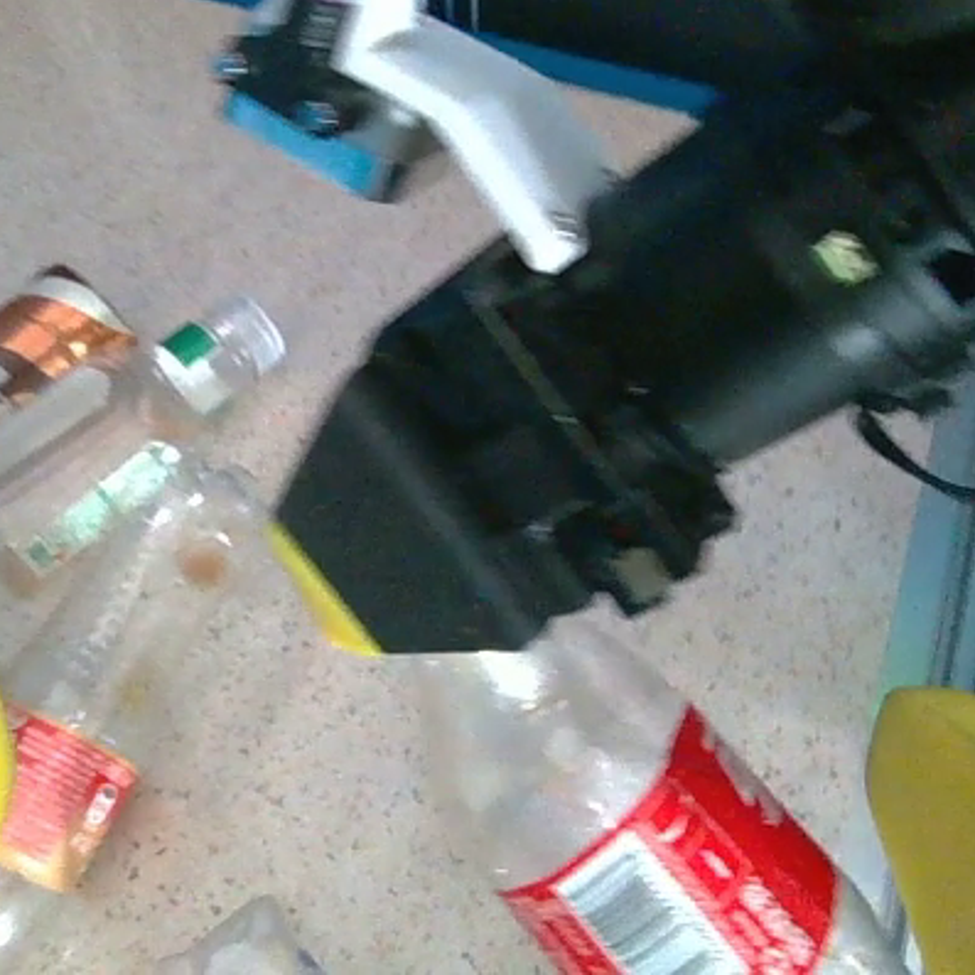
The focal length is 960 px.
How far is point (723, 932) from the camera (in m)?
0.180
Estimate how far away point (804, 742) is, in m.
0.359
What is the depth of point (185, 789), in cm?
36.5
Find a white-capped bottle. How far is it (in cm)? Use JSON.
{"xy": [612, 821], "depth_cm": 18.5}
